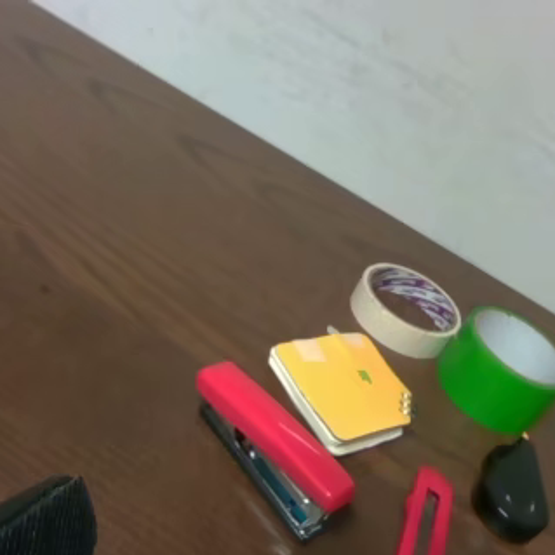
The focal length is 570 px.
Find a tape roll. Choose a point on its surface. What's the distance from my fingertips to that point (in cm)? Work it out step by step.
Where the fingertips would meet: at (355, 518), depth ≈ 9.5 cm
Tape roll: at (491, 381), depth ≈ 39.1 cm
Forward = object depth − fingertip depth = 39.1 − 9.5 = 29.6 cm
Right of the fingertips ≈ 9.3 cm
Down from the fingertips ≈ 1.4 cm
Straight-line distance = √(forward² + right² + down²) = √(29.6² + 9.3² + 1.4²) = 31.1 cm
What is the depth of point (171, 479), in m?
0.271
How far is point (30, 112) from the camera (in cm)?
47.2
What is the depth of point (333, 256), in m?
0.503
